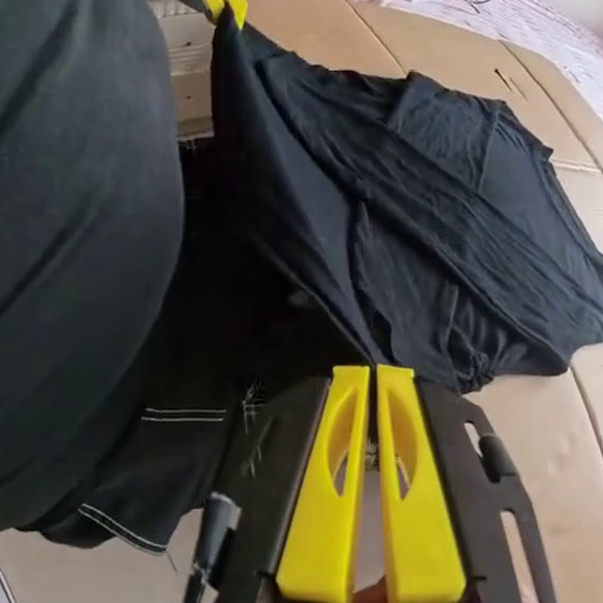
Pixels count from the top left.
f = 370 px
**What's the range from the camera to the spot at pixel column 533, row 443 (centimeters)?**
39.3 centimeters

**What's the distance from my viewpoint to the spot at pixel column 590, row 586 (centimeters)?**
31.0 centimeters

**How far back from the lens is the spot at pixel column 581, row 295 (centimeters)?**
51.0 centimeters

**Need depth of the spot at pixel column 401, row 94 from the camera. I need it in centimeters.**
59.0 centimeters

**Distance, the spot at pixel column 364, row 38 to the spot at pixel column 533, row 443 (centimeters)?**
85.8 centimeters

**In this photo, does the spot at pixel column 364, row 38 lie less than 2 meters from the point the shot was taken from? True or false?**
True

